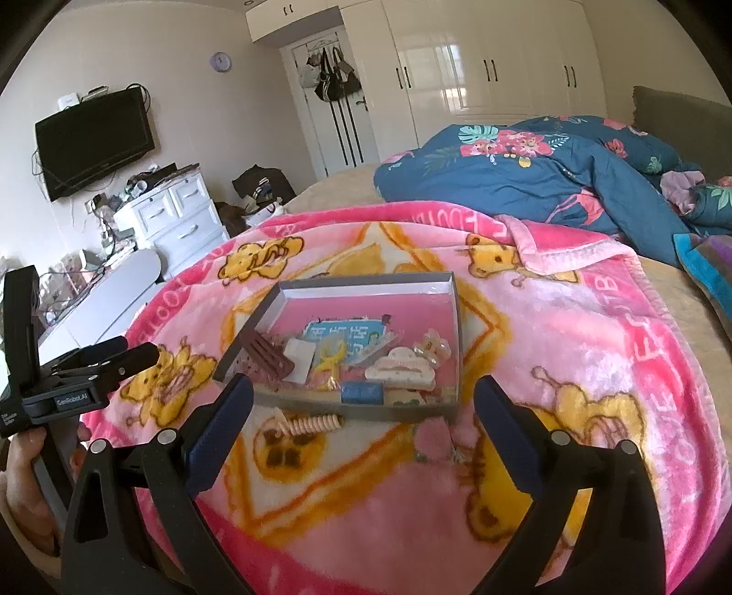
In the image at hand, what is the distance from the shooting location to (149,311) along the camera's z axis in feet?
1.663

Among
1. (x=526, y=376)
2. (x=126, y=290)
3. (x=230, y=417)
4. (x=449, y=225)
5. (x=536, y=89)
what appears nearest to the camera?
(x=230, y=417)

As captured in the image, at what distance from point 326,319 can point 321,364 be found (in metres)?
0.103

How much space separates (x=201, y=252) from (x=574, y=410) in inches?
67.11

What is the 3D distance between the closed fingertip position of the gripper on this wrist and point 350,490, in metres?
0.162

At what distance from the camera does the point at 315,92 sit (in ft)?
8.449

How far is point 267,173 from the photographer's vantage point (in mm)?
2091

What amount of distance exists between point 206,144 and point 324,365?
2214mm

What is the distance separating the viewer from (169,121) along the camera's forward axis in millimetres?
1311

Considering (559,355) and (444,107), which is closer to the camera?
(559,355)

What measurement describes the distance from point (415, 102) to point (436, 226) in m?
2.230

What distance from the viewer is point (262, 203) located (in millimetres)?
1874

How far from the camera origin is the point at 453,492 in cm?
19.4

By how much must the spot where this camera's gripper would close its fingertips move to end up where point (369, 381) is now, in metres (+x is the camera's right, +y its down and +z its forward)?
(0.005, 0.046, 0.152)

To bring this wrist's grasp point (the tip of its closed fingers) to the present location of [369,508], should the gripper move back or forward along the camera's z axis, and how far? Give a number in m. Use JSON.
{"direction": "forward", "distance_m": 0.068}

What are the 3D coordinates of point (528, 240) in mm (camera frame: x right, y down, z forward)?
(291, -107, 427)

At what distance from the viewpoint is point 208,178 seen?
1.787 meters

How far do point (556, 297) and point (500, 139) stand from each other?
0.400 metres

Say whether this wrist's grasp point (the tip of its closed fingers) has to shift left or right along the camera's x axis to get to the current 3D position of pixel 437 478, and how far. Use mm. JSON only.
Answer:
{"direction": "right", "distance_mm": 65}

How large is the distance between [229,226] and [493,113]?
7.664 feet

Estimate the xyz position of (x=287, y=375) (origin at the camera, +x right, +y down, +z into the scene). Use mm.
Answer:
(-94, 91, 328)

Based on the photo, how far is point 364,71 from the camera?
194.3 cm

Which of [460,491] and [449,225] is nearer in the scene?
[460,491]

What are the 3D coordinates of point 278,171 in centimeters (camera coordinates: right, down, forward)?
(-73.6, -111.8, 217.0)

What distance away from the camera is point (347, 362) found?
0.342m

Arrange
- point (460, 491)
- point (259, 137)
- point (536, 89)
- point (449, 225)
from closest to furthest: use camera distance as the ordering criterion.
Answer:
point (460, 491) → point (449, 225) → point (536, 89) → point (259, 137)

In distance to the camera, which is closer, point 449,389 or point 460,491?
point 460,491
